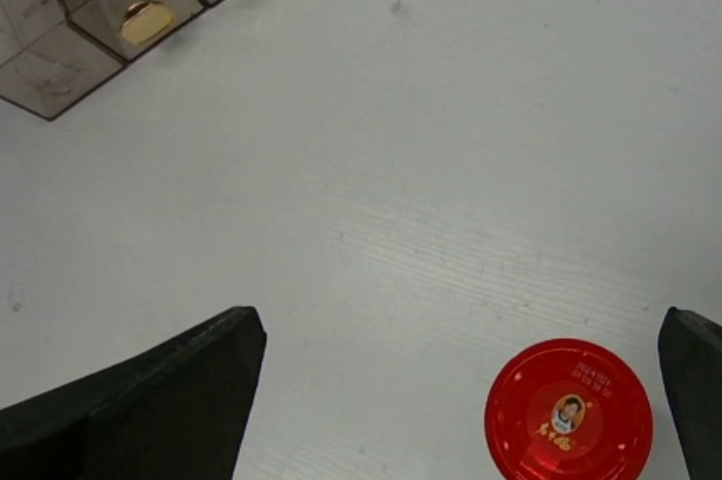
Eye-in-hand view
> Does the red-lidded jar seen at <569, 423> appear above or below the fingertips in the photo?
below
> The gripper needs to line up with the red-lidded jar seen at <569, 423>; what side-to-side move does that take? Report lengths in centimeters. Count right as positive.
4.3
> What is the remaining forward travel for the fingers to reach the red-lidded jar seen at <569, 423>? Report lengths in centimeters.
3.0
